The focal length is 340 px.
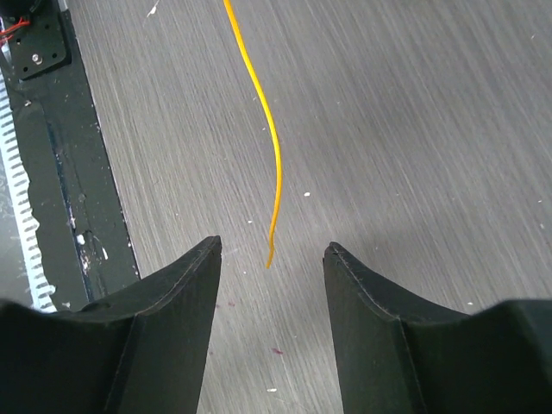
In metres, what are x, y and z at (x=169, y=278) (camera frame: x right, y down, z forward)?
(-0.031, 0.021, 0.097)

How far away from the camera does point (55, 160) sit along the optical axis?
0.379m

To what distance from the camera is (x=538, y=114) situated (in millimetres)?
300

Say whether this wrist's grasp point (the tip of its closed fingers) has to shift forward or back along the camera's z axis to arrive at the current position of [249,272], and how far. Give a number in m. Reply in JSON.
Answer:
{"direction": "forward", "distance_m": 0.179}

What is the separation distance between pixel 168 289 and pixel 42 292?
0.362m

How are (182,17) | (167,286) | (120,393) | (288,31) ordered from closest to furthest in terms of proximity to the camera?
1. (120,393)
2. (167,286)
3. (288,31)
4. (182,17)

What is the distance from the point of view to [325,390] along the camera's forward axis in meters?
0.304

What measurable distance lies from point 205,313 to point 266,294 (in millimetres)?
209

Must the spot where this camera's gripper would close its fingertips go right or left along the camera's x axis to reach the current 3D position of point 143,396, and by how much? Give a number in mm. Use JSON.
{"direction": "left", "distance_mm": 26}

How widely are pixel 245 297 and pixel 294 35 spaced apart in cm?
27.1

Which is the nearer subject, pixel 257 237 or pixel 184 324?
pixel 184 324

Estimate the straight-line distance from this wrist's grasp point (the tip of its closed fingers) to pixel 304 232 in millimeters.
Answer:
177

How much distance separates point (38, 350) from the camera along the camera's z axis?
0.135 ft

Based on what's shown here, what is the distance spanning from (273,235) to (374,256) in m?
0.096

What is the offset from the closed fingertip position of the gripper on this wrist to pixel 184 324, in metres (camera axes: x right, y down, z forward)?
(-0.023, 0.014, -0.057)

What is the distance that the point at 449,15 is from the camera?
32.4 centimetres

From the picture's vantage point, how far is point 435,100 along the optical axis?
1.041 feet

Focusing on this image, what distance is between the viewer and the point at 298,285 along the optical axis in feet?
1.046

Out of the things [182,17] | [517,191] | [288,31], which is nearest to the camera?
[517,191]

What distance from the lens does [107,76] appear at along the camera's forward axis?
1.256 ft

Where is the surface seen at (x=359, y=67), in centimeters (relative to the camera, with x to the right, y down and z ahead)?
(8.1, -13.8, 33.3)

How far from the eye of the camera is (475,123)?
1.012 ft

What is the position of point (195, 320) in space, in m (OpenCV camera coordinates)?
(-0.025, 0.035, 0.104)

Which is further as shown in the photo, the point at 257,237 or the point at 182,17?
the point at 182,17

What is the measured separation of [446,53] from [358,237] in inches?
7.69

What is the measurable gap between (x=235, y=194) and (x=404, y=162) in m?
0.165
